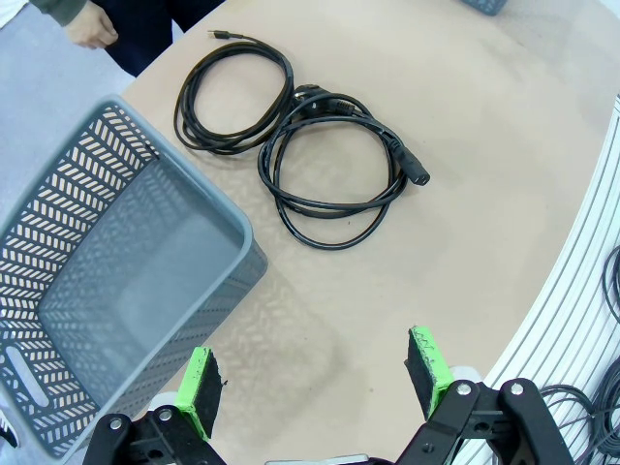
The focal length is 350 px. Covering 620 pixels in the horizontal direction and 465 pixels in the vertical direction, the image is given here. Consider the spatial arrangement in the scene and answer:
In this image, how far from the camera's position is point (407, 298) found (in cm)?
34.7

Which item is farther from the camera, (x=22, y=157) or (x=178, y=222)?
(x=22, y=157)

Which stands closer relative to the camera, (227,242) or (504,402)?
(504,402)

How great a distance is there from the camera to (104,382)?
0.342 metres

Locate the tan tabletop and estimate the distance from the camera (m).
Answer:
(504,145), 0.375 m

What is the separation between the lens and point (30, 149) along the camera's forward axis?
51.07 inches

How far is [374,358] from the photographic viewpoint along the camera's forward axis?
13.27 inches

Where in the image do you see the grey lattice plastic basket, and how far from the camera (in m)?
[98, 194], 0.357 m

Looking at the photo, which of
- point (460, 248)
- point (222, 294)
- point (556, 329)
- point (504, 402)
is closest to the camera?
point (504, 402)

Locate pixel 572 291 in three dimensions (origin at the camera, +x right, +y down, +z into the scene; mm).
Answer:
(438, 90, 465)

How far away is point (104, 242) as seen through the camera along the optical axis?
1.240 feet

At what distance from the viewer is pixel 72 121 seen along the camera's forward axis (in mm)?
1318

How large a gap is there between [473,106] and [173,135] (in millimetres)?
378

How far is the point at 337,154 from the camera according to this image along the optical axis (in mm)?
384

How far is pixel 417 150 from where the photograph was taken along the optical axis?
0.379 meters

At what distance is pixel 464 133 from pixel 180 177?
34.1cm

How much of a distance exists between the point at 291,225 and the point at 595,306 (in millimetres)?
542

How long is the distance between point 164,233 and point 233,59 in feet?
0.811

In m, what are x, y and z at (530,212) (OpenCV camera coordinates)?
(0.260, -0.029, 0.356)
